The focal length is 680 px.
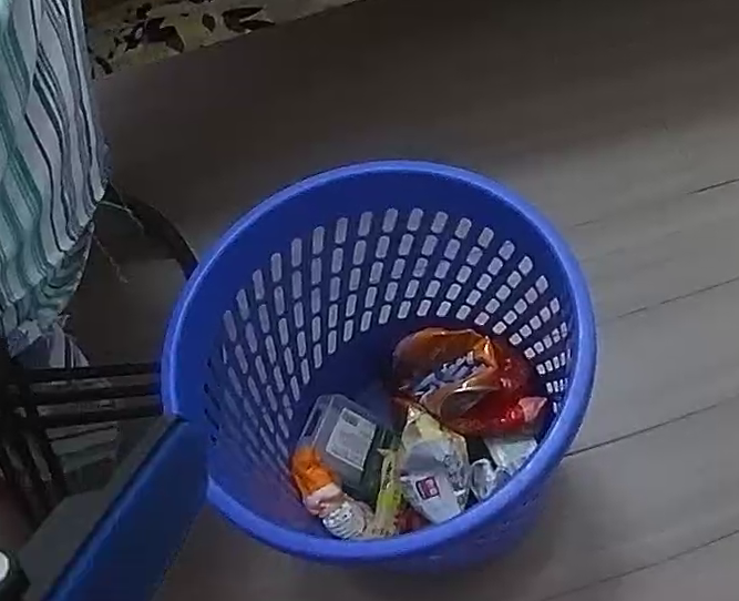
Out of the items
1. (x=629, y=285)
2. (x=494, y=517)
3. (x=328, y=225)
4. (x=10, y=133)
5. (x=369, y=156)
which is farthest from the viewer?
(x=369, y=156)

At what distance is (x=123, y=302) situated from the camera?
761 millimetres

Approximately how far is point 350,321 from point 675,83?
0.515 m

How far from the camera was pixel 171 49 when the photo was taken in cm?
74.1

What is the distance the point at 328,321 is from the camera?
1.796 feet

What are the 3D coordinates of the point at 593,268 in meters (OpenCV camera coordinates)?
(0.221, -0.030, 0.652)

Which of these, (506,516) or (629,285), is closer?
(506,516)

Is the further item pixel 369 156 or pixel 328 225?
pixel 369 156

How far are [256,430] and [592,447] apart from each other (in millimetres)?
288

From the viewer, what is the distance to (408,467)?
1.578ft

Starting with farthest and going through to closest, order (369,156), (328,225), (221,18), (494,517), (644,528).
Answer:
1. (369,156)
2. (221,18)
3. (644,528)
4. (328,225)
5. (494,517)

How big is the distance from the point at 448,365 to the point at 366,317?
89 mm

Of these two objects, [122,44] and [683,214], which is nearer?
[683,214]

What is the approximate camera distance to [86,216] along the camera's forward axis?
456 mm

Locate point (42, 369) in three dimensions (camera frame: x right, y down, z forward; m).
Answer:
(-0.237, 0.053, 0.452)

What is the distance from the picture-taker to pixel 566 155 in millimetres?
729

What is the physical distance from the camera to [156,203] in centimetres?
83.7

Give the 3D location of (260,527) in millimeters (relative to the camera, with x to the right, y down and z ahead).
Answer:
(-58, 116, 334)

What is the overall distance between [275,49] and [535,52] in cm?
37.8

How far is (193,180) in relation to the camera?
84.4 centimetres

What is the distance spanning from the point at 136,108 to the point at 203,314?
0.641 metres

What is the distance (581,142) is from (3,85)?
0.609 meters

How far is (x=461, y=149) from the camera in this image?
2.519ft
